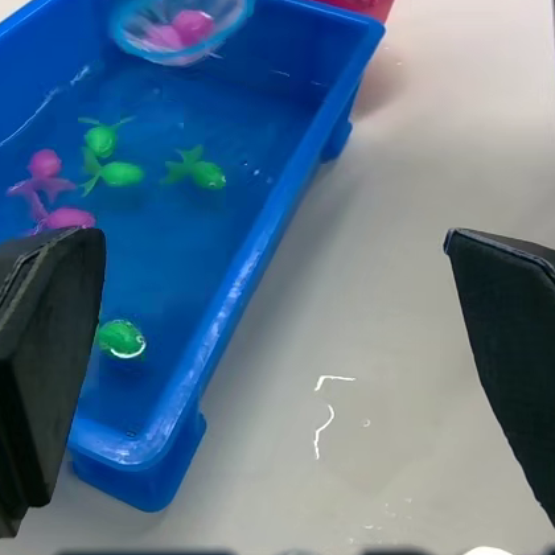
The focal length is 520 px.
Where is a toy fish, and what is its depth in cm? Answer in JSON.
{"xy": [204, 172], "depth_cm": 31.6}
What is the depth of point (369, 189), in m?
0.343
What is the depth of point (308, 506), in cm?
21.3
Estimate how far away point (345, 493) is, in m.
0.218
